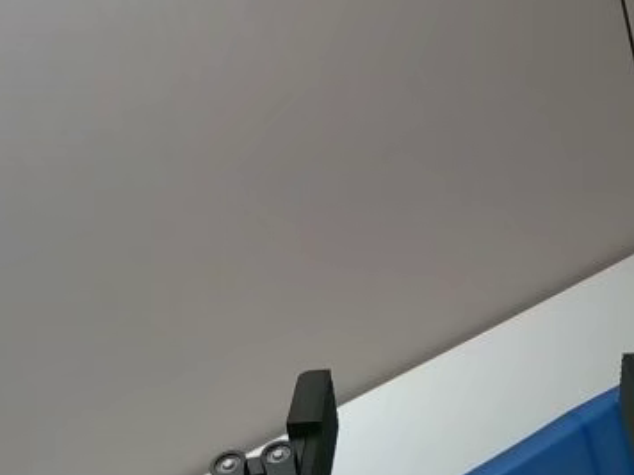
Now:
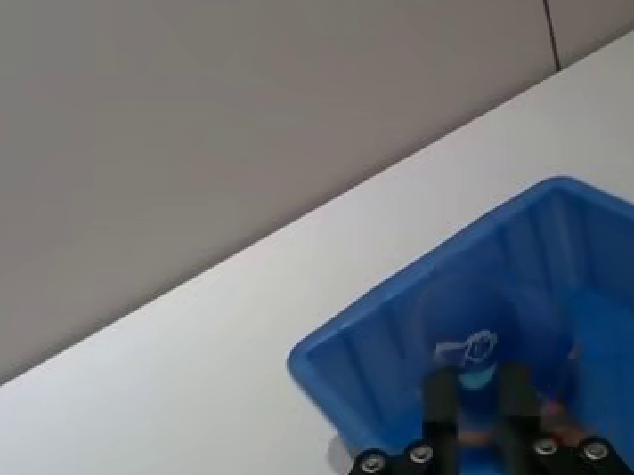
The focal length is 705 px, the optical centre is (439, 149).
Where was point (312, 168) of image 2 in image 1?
[424, 323]
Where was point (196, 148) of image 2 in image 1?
[321, 303]
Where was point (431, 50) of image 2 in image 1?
[542, 214]
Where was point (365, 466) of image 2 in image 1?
on the gripper
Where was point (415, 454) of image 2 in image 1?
on the gripper
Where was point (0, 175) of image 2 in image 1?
[157, 323]
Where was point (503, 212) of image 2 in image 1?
[588, 411]
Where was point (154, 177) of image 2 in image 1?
[282, 327]
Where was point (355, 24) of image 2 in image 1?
[470, 191]
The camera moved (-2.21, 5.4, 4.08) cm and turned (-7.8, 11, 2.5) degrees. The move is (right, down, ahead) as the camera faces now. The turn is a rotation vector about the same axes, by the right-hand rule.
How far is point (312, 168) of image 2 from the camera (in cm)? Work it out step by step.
Same point in image 1: (424, 323)
Lens distortion: small
With the camera's turn undone = (424, 323) rotated by (7.8, -11, -2.5) degrees = (294, 230)
Disparity in y = 230 - 168 = 62 px
Pixels from centre = 230 - 149 = 81 px
Depth = (focal length · move down - pixels from centre · move ahead) / disparity = (705 · 5.4 - 81 · 4.08) / 62 = (3807 - 330.48) / 62 = 3476.52 / 62 = 56.1 cm
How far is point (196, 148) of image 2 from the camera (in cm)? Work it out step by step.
Same point in image 1: (321, 303)
Lens distortion: small
With the camera's turn undone = (321, 303) rotated by (7.8, -11, -2.5) degrees = (185, 218)
Disparity in y = 218 - 148 = 70 px
Pixels from centre = 218 - 149 = 69 px
Depth = (focal length · move down - pixels from centre · move ahead) / disparity = (705 · 5.4 - 69 · 4.08) / 70 = (3807 - 281.52) / 70 = 3525.48 / 70 = 50.4 cm
